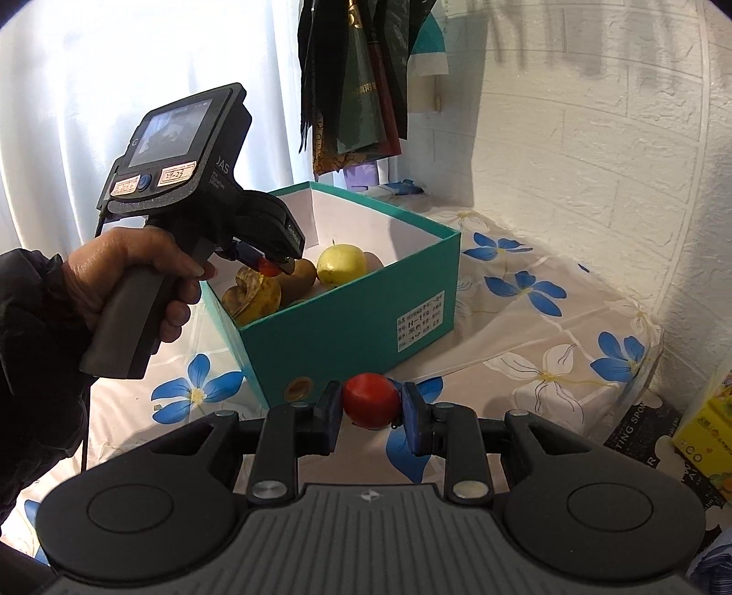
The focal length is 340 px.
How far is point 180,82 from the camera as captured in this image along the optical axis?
18.90 inches

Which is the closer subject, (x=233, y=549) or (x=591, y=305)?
(x=233, y=549)

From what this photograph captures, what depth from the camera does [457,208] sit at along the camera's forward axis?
2.038 ft

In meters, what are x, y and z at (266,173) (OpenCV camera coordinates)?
(-0.221, -0.289, 0.669)

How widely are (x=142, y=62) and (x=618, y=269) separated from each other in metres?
0.885

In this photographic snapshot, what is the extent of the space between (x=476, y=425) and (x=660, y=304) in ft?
1.411

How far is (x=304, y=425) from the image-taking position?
0.302 feet

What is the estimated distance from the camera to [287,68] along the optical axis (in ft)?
1.813

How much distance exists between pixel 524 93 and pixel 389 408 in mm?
503

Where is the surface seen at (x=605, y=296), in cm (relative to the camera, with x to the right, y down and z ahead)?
(30.8, -1.5, 37.1)

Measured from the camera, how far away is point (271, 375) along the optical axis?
0.751ft

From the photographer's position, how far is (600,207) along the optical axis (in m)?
0.373

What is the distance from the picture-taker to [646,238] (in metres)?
0.321

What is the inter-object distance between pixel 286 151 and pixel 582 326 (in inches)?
24.96

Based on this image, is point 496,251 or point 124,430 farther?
point 496,251

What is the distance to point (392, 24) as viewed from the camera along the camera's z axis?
1.166 ft

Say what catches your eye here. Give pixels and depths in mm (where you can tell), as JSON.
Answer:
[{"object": "pale curtain", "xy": [69, 69]}, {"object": "floral cloth", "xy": [526, 330], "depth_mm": 341}, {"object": "yellow carton", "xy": [707, 435]}, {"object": "white textured wall", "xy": [572, 137], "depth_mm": 367}, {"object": "teal box", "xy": [348, 316], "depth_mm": 247}]

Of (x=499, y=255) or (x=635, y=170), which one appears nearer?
(x=635, y=170)
